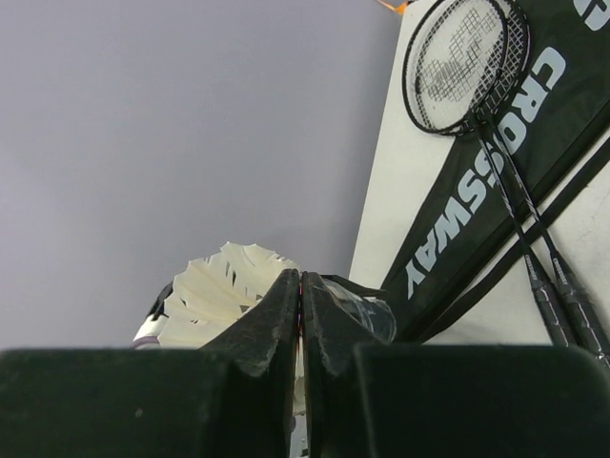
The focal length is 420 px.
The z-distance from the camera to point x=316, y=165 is 79 cm.
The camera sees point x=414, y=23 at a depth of 76 cm.
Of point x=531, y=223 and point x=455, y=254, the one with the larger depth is point x=455, y=254.
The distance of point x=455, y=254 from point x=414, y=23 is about 46 cm.
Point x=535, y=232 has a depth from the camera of 47 cm.
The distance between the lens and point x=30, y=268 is 63 cm.
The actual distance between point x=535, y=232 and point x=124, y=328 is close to 63 cm.
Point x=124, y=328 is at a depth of 69 cm.
